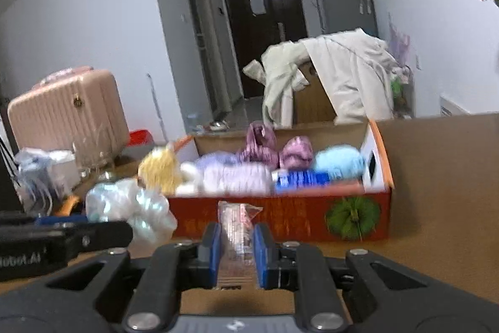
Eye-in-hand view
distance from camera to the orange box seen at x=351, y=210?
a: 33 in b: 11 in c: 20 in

b

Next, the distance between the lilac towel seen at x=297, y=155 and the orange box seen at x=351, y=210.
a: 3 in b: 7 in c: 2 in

b

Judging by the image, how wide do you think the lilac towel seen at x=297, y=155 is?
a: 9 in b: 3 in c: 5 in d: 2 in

d

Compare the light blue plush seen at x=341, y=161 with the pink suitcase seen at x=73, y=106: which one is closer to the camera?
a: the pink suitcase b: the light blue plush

b

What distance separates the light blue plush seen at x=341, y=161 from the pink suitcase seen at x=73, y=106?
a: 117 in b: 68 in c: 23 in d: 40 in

c

